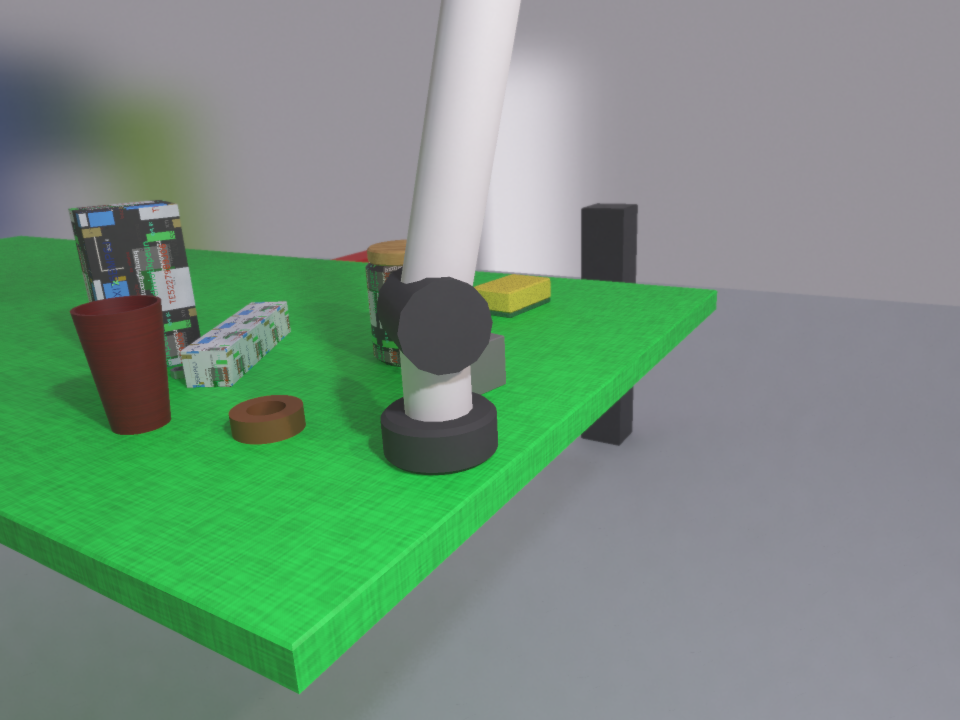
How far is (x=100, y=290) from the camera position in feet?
2.347

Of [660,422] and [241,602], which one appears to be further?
[660,422]

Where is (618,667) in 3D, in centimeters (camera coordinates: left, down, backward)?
(-30.4, 67.4, -157.0)

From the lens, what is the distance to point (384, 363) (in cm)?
74.6

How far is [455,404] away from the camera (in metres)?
0.509

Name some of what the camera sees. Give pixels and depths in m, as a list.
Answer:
- box (235, 345): 0.713 m

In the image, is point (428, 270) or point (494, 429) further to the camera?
point (494, 429)

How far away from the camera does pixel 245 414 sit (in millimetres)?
581

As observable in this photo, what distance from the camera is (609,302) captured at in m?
0.947

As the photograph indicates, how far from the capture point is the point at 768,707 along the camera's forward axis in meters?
1.446

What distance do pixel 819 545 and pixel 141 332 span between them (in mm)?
1917

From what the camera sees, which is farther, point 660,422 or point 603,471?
point 660,422

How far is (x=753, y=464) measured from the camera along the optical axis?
2.431 metres

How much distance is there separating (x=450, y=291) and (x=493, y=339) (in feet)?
0.595

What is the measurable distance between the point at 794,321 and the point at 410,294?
13.063ft

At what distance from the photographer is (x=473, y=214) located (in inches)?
18.70

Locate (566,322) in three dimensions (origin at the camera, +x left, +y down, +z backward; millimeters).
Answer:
(-105, -45, -865)

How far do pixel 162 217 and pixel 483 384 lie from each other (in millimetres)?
379
